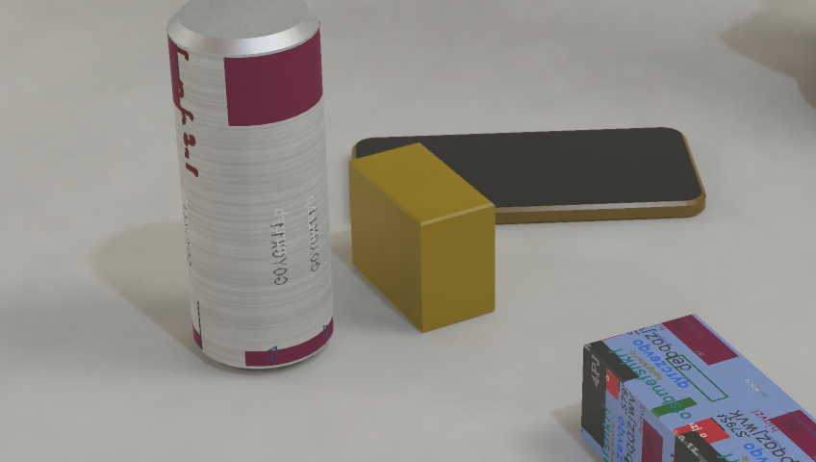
As seen in the photo, which lies farther from the camera: the can at (253, 179) or pixel (338, 212)? -> Pixel (338, 212), by depth.
As seen in the photo, which lies farther from the camera: the phone at (570, 172) or the block at (422, 236)? -> The phone, by depth.
As seen in the photo, which lies farther from the camera: pixel (166, 228) or pixel (113, 29)? -> Pixel (113, 29), by depth.
As seen in the photo, which lies farther from the camera: pixel (628, 322) or pixel (341, 136)? -> Pixel (341, 136), by depth.
How far away does pixel (80, 207) sit from the point where this was shot? No need to be exact. -> Approximately 85 cm.
Taking 40 cm as the threshold, is pixel (401, 316) beyond it from the camera? (Y/N) -> Y.
how far away is pixel (338, 212) from the can at (253, 179)
No need to be exact. -> About 15 cm.
For the log: distance between the block at (422, 236) and the phone at (570, 172)? No need to be exact. -> It's about 13 cm.
